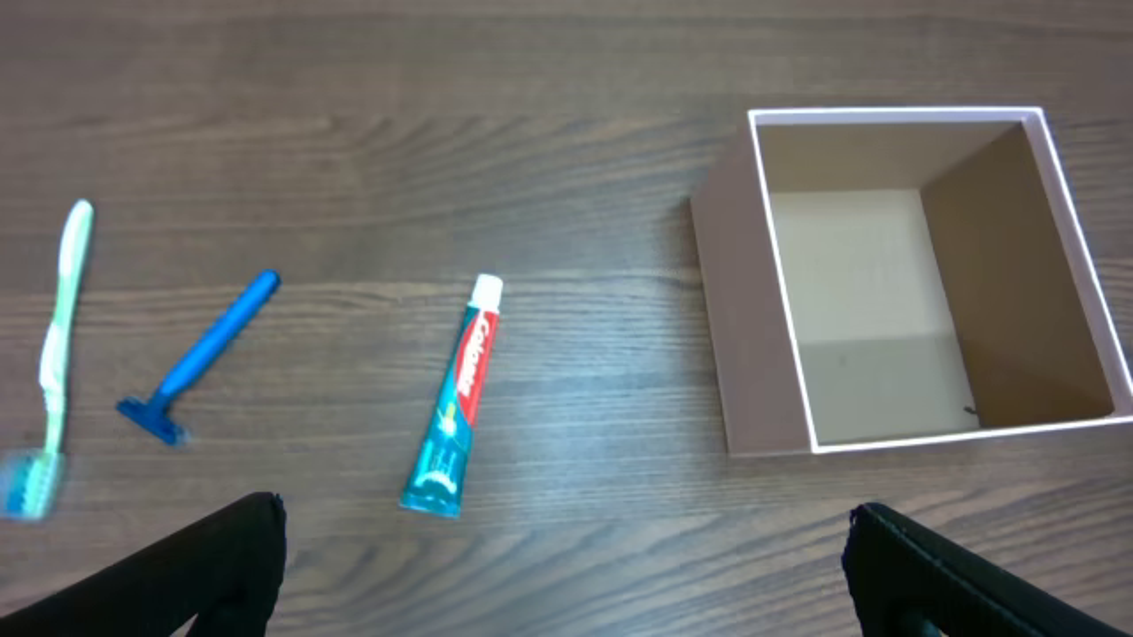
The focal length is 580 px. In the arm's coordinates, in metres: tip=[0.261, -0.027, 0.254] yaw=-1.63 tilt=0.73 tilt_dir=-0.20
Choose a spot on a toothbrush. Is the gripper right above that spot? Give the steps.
Toothbrush: at (59, 337)
Going straight down, the gripper lands at: (510, 490)
Offset right in the picture ≈ -0.269 m
Offset up in the picture ≈ 0.083 m
Picture right, in the arm's axes = (cos(yaw), sin(yaw)) = (cos(-1.63), sin(-1.63)) = (-0.059, -0.998)
Picture up, in the arm's axes = (-sin(yaw), cos(yaw)) = (0.998, -0.059)
Move = offset right * picture right + offset up * picture up = -0.269 * (-0.059, -0.998) + 0.083 * (0.998, -0.059) = (0.099, 0.264) m
New position = tip + move = (0.261, -0.027) + (0.099, 0.264) = (0.360, 0.237) m
Length of the move = sqrt(0.099^2 + 0.264^2) = 0.282 m
Lined up (within 0.02 m)? 0.282 >= 0.02, so no
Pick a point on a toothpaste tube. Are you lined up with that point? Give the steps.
Toothpaste tube: at (457, 397)
Going straight down, the gripper lands at: (510, 490)
Offset right in the picture ≈ -0.033 m
Offset up in the picture ≈ 0.053 m
Picture right, in the arm's axes = (cos(yaw), sin(yaw)) = (cos(-1.63), sin(-1.63)) = (-0.059, -0.998)
Picture up, in the arm's axes = (-sin(yaw), cos(yaw)) = (0.998, -0.059)
Move = offset right * picture right + offset up * picture up = -0.033 * (-0.059, -0.998) + 0.053 * (0.998, -0.059) = (0.055, 0.030) m
New position = tip + move = (0.261, -0.027) + (0.055, 0.030) = (0.316, 0.003) m
Length of the move = sqrt(0.055^2 + 0.030^2) = 0.063 m
Lined up (within 0.02 m)? 0.063 >= 0.02, so no
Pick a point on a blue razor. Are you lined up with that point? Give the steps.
Blue razor: at (197, 354)
Going straight down, the gripper lands at: (510, 490)
Offset right in the picture ≈ -0.186 m
Offset up in the picture ≈ 0.073 m
Picture right, in the arm's axes = (cos(yaw), sin(yaw)) = (cos(-1.63), sin(-1.63)) = (-0.059, -0.998)
Picture up, in the arm's axes = (-sin(yaw), cos(yaw)) = (0.998, -0.059)
Move = offset right * picture right + offset up * picture up = -0.186 * (-0.059, -0.998) + 0.073 * (0.998, -0.059) = (0.084, 0.181) m
New position = tip + move = (0.261, -0.027) + (0.084, 0.181) = (0.345, 0.154) m
Length of the move = sqrt(0.084^2 + 0.181^2) = 0.200 m
Lined up (within 0.02 m)? 0.200 >= 0.02, so no
